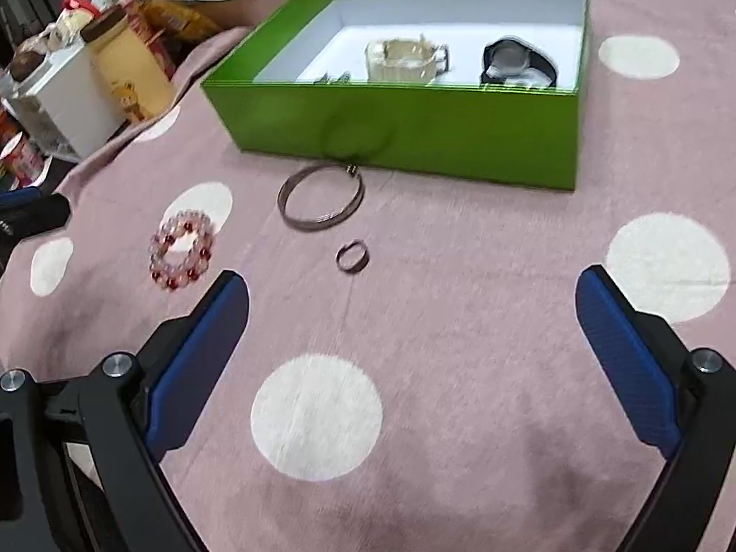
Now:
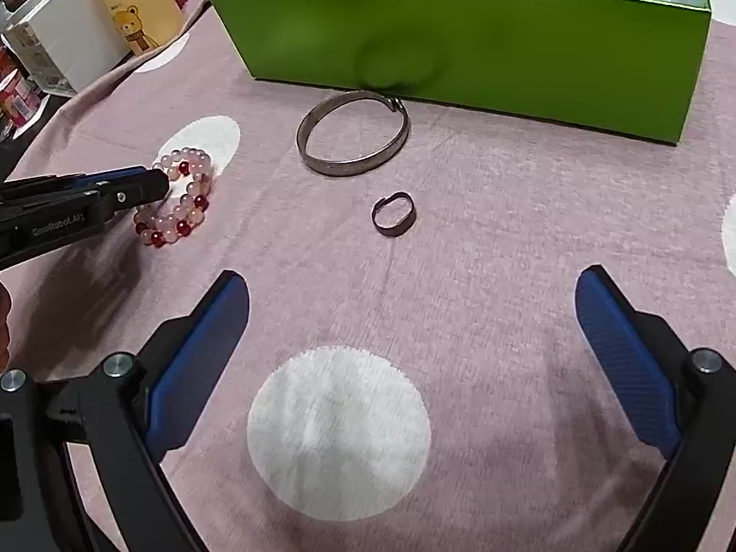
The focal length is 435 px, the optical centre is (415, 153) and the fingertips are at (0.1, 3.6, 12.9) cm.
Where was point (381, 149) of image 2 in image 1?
[342, 209]
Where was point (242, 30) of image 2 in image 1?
[227, 109]
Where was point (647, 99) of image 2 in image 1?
[544, 160]
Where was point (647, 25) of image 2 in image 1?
[538, 109]
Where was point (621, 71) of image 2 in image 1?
[519, 142]
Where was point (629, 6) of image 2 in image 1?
[523, 96]
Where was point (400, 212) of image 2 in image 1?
[357, 255]
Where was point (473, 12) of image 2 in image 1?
[404, 104]
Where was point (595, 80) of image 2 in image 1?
[501, 149]
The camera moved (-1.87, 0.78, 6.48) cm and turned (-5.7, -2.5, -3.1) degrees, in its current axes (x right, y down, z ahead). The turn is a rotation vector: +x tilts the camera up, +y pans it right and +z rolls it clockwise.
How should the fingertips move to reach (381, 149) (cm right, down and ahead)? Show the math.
In image 1: (342, 209)
Lens distortion: small
Without the rotation = (342, 209) rotated by (5.7, 2.5, 3.1) degrees = (360, 162)
Parallax in x = 360 - 381 = -21 px
Pixels from centre = 360 - 415 = -55 px
Depth = (focal length · move right - pixels from centre · move ahead) / parallax = (435 · (-1.87) - (-55) · 6.48) / (-21) = (-813.45 - (-356.4)) / (-21) = -457.05 / (-21) = 21.8 cm
Right of the camera = (x - centre x) · depth / focal length = (381 - 415) · 21.8 / 435 = -1.7 cm
Down from the camera = (y - centre y) · depth / focal length = (149 - 153) · 21.8 / 435 = -0.2 cm
Offset = (right, down, depth) - fingertips = (-1.7, -0.2, 21.8) - (0.1, 3.6, 12.9) = (-1.8, -3.8, 8.9) cm
Would closing now pinch that exact spot? no
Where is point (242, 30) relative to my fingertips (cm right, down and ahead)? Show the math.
In image 1: (227, 109)
Lens distortion: too large to triangulate
Depth ≈ 25.5 cm
Right of the camera ≈ -11.1 cm
Down from the camera ≈ -7.9 cm
Offset = (right, down, depth) - fingertips = (-11.1, -7.9, 25.5) - (0.1, 3.6, 12.9) = (-11.2, -11.5, 12.6) cm
Would closing now pinch that exact spot? no
